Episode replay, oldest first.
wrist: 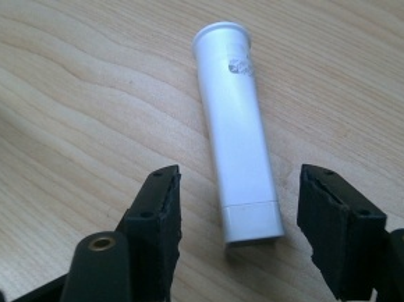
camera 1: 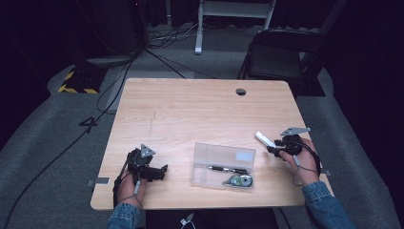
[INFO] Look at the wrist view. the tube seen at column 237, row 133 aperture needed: 0.8 in
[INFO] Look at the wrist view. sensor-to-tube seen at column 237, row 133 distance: 4.3 in
